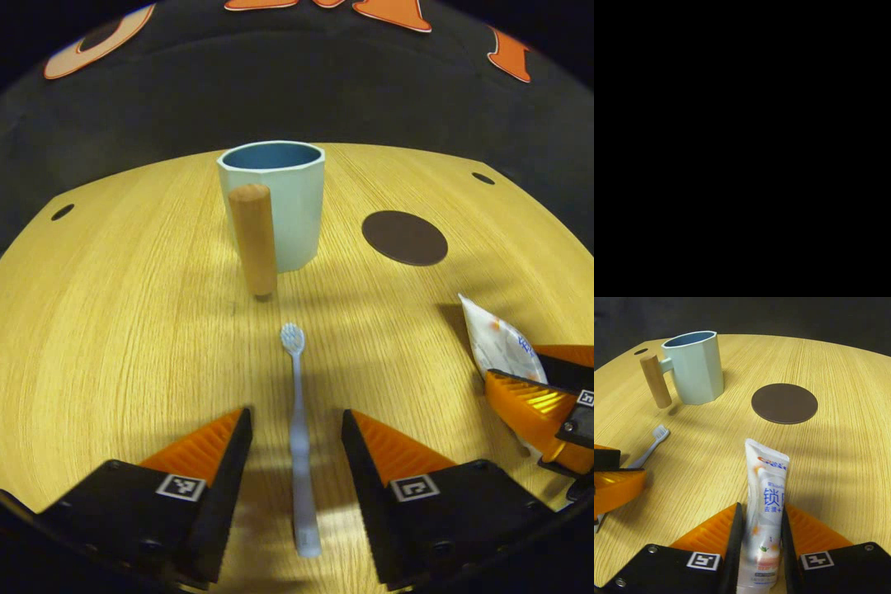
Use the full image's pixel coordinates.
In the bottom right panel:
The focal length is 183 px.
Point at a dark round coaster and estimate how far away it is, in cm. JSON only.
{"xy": [784, 403], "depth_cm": 23.7}
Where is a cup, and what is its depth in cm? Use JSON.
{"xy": [696, 367], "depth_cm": 19.9}
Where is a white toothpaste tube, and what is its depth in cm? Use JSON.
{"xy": [766, 487], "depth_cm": 12.6}
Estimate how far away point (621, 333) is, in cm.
44.1
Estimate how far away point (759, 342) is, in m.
0.423
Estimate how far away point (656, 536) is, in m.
0.119
